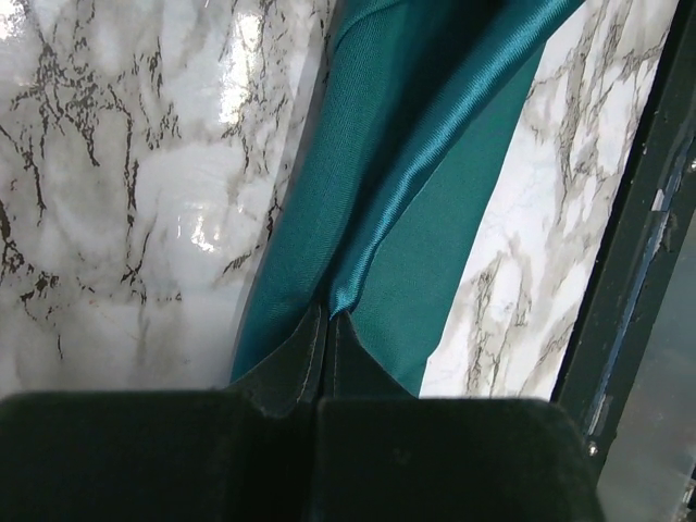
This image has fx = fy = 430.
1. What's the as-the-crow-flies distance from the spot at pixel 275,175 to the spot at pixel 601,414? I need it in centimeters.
34.9 centimeters
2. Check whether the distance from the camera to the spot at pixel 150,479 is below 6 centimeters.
Yes
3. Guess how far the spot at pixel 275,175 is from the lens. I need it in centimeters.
13.3 centimeters
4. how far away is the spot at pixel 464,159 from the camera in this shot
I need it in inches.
6.7 inches
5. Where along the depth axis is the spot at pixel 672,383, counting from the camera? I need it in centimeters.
45.4 centimeters
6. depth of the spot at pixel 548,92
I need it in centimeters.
20.5 centimeters
